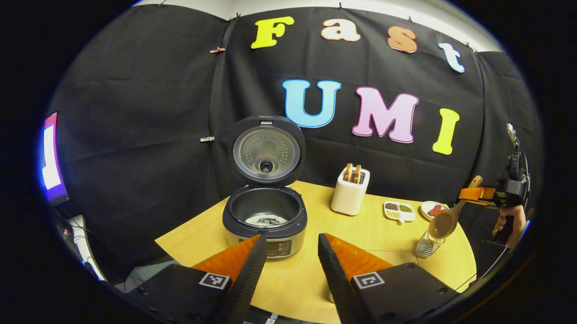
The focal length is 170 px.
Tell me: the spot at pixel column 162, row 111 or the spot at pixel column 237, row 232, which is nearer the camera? the spot at pixel column 237, row 232
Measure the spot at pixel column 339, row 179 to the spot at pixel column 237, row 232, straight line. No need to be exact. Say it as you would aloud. forty-six centimetres
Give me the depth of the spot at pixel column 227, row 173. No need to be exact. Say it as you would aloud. one hundred fourteen centimetres
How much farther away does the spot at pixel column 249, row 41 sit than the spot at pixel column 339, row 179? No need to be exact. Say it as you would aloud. twenty-one centimetres
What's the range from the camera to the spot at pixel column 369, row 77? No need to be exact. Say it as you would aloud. seventy-two centimetres
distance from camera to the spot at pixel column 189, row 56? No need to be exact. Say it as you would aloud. seventy centimetres
